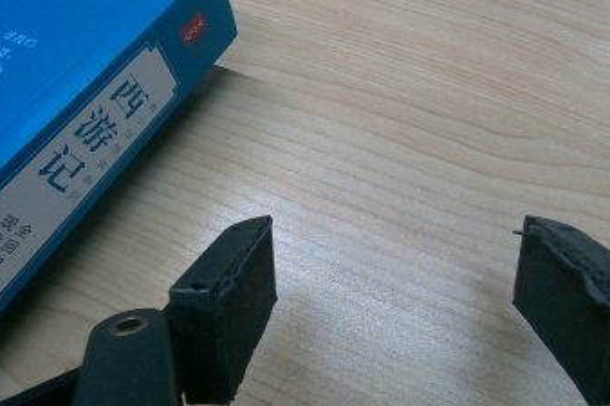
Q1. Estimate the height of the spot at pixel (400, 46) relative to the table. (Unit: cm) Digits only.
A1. 0.0

